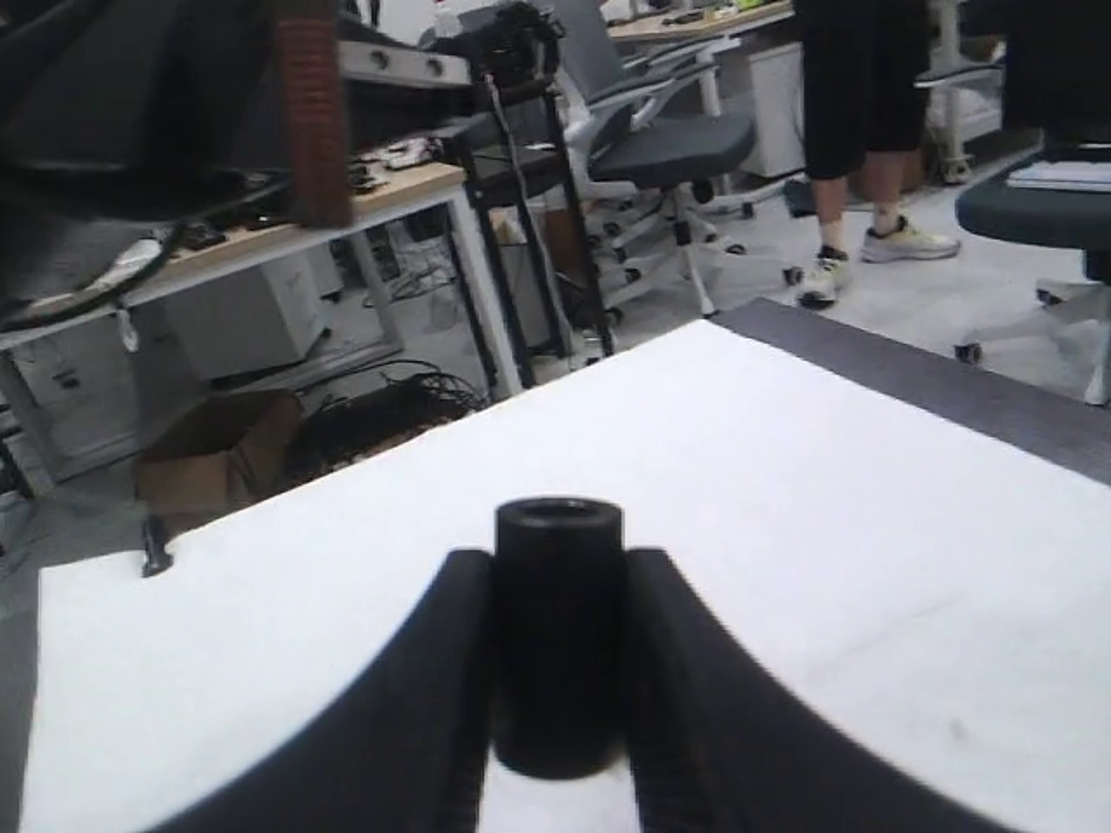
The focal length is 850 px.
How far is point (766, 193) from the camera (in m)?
3.370
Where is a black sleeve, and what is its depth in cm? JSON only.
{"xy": [559, 642], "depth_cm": 10.5}
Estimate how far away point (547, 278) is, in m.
2.432
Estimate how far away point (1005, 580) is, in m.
0.437
